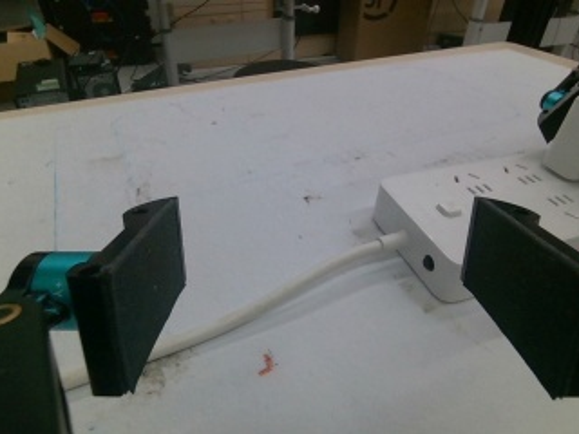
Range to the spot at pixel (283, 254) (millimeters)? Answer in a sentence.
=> The spot at pixel (283, 254) appears at a camera distance of 248 mm.
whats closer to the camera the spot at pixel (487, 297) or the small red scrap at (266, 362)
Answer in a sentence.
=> Between the spot at pixel (487, 297) and the small red scrap at (266, 362), the one more in the foreground is the spot at pixel (487, 297).
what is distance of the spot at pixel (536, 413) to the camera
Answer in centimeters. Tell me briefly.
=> The depth of the spot at pixel (536, 413) is 17.1 cm.
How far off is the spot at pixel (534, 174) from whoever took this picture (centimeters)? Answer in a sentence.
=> From the lens, the spot at pixel (534, 174) is about 27.0 cm away.
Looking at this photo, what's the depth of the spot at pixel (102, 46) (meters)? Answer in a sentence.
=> The spot at pixel (102, 46) appears at a camera distance of 2.438 m.
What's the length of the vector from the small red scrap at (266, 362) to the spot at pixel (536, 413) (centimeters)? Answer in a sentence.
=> The spot at pixel (536, 413) lies at a distance from the small red scrap at (266, 362) of about 12.2 cm.
